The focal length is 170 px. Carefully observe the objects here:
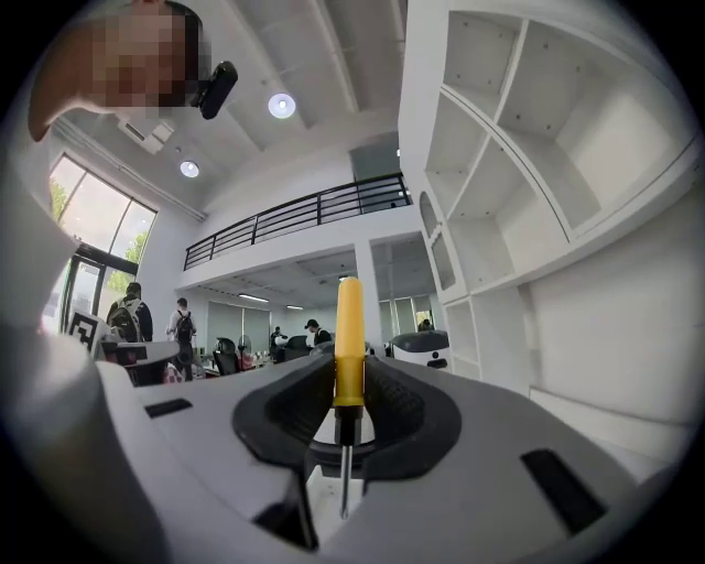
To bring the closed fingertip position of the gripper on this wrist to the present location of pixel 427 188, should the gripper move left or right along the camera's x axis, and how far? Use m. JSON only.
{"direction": "right", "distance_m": 0.382}

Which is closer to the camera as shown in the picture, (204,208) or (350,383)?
(350,383)

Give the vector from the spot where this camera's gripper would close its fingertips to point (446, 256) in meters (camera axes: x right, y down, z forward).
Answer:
(0.442, -0.139, 0.577)

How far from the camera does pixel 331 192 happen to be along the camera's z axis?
2893mm

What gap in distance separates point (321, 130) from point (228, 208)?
10.461 feet

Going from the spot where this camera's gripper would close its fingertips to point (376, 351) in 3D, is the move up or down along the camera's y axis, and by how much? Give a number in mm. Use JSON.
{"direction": "down", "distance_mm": 857}

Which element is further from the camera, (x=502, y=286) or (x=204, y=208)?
(x=204, y=208)

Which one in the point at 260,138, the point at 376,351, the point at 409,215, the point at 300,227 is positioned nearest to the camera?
the point at 376,351

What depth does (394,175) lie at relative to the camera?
2.588m

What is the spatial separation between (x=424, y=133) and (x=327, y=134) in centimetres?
327.2

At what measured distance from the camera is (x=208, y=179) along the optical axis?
3834 mm

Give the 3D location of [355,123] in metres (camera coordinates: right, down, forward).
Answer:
(0.123, -3.663, 3.179)

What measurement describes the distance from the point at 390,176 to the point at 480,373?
3.006m

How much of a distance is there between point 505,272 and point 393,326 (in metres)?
6.174

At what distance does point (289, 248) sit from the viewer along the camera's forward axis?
2.567 metres

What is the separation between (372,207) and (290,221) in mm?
1569

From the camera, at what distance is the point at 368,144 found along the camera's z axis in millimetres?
3159

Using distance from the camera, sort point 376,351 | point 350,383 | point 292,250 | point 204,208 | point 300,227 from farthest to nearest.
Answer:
point 204,208 → point 300,227 → point 292,250 → point 376,351 → point 350,383

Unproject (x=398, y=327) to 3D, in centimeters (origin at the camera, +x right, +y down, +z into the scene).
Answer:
(187.3, 205.2, 616.1)

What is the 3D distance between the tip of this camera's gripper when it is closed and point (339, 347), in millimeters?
6

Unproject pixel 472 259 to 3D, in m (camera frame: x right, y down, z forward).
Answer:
(0.468, -0.061, 0.552)

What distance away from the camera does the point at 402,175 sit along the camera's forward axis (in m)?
2.600

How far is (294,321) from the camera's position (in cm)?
678.4

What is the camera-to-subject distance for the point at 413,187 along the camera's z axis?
2015mm

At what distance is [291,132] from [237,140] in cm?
143.4

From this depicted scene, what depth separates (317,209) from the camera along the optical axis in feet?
9.315

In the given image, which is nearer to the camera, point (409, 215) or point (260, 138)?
point (409, 215)
